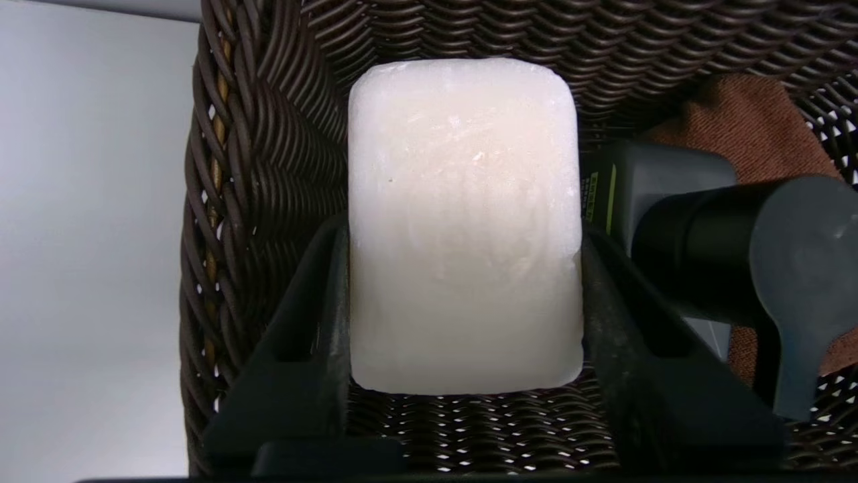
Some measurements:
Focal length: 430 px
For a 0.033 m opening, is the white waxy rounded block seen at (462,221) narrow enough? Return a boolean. false
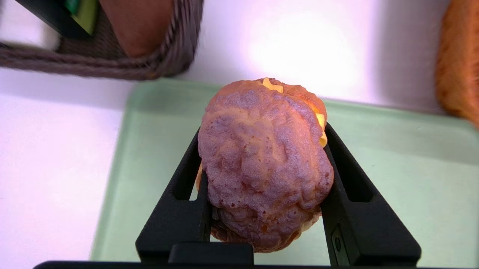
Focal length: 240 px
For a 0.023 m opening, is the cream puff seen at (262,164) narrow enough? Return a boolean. false
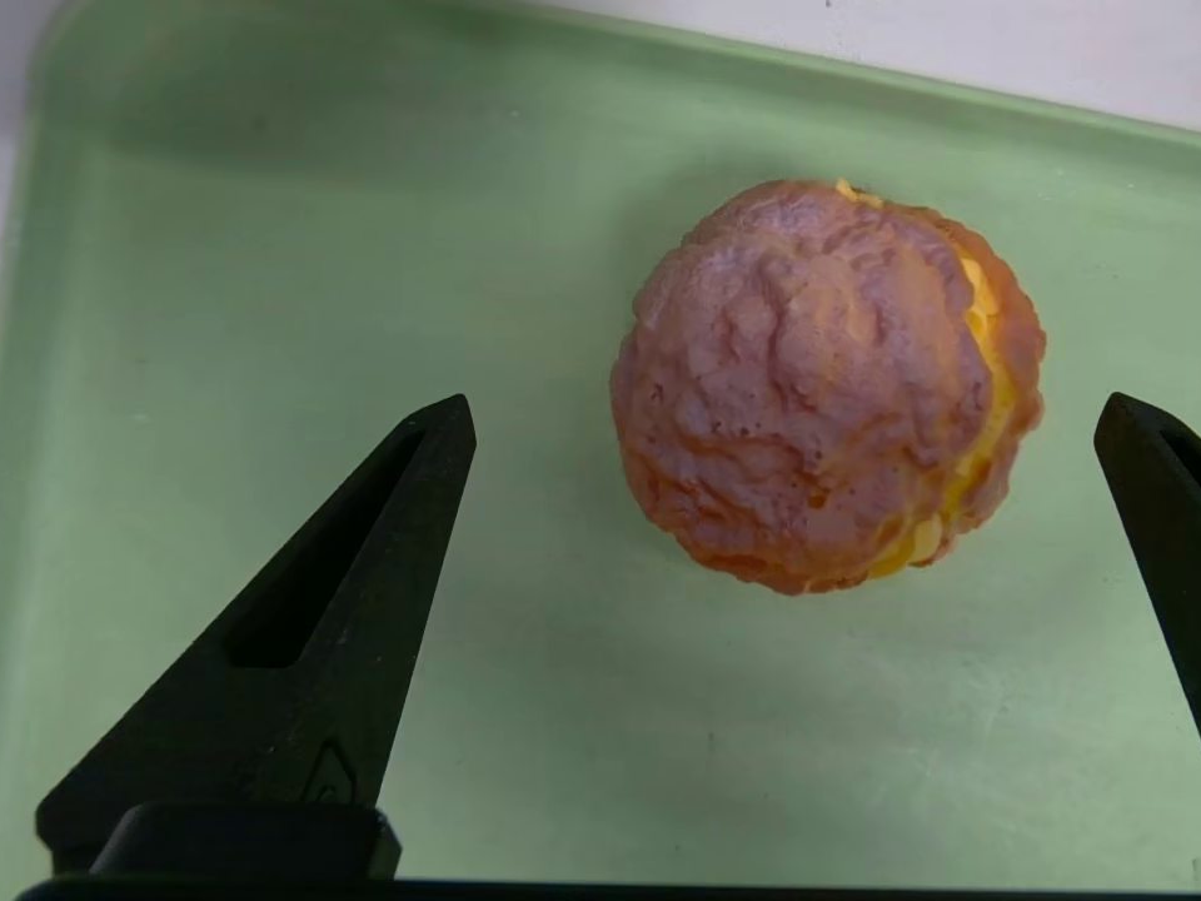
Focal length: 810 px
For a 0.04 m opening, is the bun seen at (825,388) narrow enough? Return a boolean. false
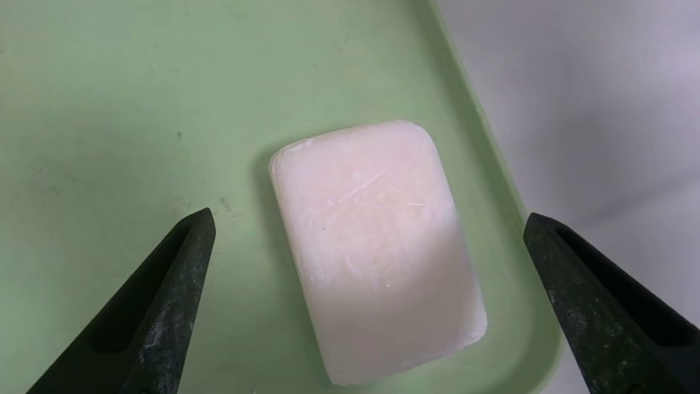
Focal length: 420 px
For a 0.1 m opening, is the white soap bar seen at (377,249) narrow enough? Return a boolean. true
